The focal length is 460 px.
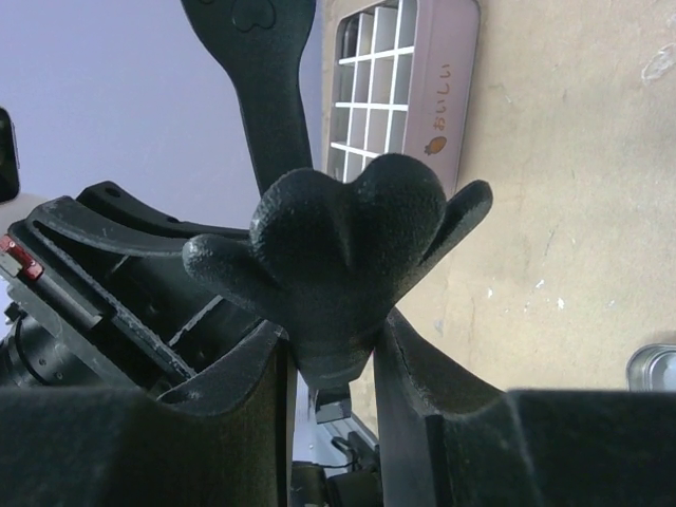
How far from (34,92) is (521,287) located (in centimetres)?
66.0

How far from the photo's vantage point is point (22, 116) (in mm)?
618

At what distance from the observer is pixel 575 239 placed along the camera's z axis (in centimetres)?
29.4

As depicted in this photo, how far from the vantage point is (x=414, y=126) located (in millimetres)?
378

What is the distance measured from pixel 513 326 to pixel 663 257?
127 mm

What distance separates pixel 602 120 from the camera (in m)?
0.272

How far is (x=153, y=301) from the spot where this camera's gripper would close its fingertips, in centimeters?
8.8

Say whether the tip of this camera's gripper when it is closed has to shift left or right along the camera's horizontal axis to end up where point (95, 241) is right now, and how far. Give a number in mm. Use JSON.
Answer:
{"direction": "left", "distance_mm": 96}

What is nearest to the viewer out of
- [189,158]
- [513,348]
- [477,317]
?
[513,348]

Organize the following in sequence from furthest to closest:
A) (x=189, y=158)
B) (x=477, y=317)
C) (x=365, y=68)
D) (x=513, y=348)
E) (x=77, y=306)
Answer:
1. (x=189, y=158)
2. (x=365, y=68)
3. (x=477, y=317)
4. (x=513, y=348)
5. (x=77, y=306)

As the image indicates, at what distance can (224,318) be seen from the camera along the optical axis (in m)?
0.194

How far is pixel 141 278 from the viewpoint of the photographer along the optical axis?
19.1 cm

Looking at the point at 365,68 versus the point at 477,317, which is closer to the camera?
the point at 477,317

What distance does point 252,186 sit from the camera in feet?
2.418

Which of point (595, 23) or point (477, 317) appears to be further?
point (477, 317)

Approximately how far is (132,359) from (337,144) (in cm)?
38.9

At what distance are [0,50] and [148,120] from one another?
19.3 cm

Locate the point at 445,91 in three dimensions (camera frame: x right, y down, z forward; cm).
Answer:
(8.8, -13.4, 37.9)

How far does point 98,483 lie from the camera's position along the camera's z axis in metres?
0.030

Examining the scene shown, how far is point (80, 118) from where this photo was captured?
642 mm

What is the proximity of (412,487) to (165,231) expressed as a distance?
185 millimetres

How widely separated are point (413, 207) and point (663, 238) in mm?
231

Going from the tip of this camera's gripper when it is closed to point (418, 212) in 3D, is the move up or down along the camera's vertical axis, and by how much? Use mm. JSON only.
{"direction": "up", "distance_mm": 24}

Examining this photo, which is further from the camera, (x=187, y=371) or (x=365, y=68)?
(x=365, y=68)

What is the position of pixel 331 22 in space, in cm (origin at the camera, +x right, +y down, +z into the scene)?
(-1.0, -34.1, 68.1)

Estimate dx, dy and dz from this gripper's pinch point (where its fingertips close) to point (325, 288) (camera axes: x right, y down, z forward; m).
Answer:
(-0.002, -0.011, -0.063)

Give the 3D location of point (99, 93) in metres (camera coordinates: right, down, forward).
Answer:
(-0.335, -0.225, 0.647)
